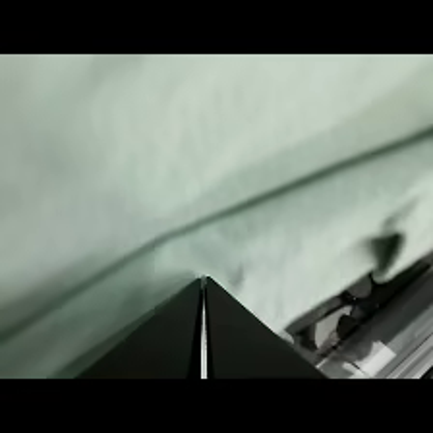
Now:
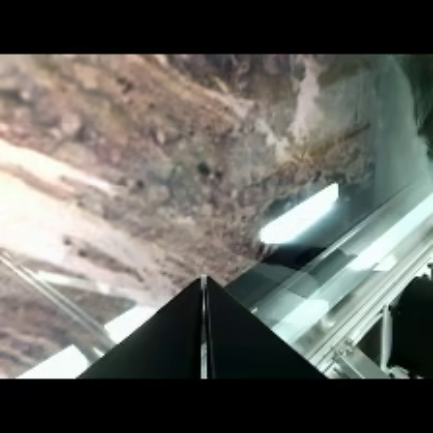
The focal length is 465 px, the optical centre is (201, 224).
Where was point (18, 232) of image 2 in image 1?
out of view
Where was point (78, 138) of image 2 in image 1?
out of view
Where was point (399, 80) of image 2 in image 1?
out of view
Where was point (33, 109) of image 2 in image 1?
out of view
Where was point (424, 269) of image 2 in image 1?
out of view
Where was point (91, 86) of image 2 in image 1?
out of view
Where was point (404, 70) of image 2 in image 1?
out of view
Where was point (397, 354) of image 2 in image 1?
out of view
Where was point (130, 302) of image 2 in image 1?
out of view
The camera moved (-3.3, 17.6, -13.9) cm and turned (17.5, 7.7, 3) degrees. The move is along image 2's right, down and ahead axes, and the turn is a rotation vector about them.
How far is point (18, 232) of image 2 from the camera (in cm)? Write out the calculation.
Match in image 1: out of view, so can't triangulate
Depth by eye ≈ 26.9 cm
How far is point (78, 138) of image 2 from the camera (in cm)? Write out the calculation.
Match in image 1: out of view, so can't triangulate
Depth by eye ≈ 27.9 cm
